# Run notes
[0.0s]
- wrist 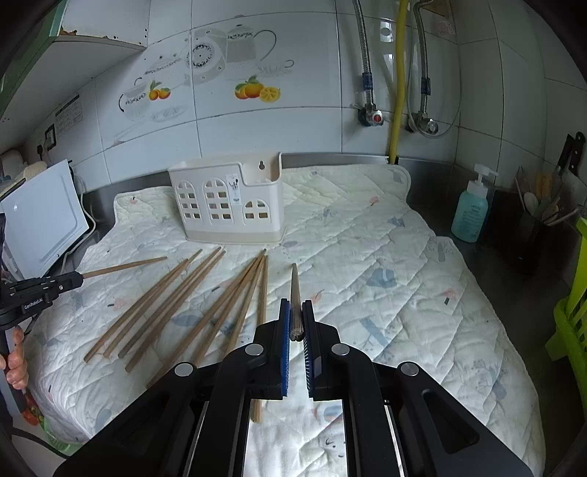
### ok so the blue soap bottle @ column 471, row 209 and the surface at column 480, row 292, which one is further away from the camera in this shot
Depth comparison of the blue soap bottle @ column 471, row 209 and the surface at column 480, row 292: the farther is the blue soap bottle @ column 471, row 209.

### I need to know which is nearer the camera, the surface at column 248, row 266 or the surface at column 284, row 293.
Of the surface at column 248, row 266 and the surface at column 284, row 293, the one in front from the camera's view is the surface at column 284, row 293.

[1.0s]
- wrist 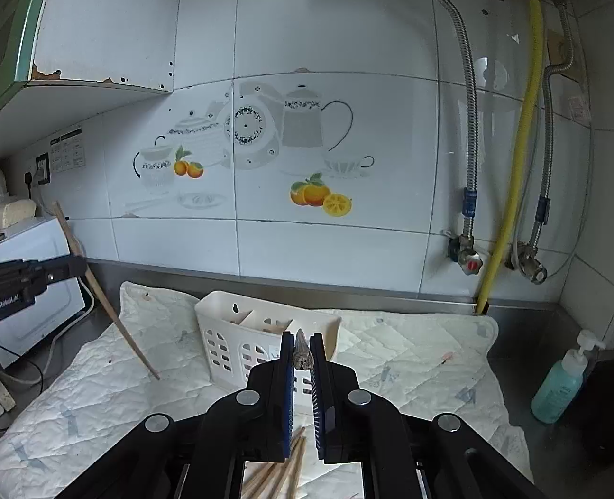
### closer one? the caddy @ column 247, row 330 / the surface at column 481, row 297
Weighing the caddy @ column 247, row 330 against the surface at column 481, row 297 for camera distance, the nearer is the caddy @ column 247, row 330.

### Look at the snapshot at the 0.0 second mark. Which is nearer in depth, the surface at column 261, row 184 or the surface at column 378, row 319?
The surface at column 261, row 184 and the surface at column 378, row 319 differ in depth, and the closer of them is the surface at column 378, row 319.

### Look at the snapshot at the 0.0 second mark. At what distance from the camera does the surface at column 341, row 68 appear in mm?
The distance from the camera to the surface at column 341, row 68 is 364 millimetres.

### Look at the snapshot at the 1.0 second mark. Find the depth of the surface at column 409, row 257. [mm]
The surface at column 409, row 257 lies at roughly 470 millimetres from the camera.

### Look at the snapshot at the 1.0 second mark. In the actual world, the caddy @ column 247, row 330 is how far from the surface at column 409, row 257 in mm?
As the crow flies, the caddy @ column 247, row 330 to the surface at column 409, row 257 is 291 millimetres.

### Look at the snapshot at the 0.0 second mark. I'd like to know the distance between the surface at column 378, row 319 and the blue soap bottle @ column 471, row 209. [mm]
The distance of the surface at column 378, row 319 from the blue soap bottle @ column 471, row 209 is about 315 millimetres.

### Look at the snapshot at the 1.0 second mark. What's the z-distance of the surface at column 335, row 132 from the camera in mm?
Seen from the camera, the surface at column 335, row 132 lies at a depth of 426 millimetres.

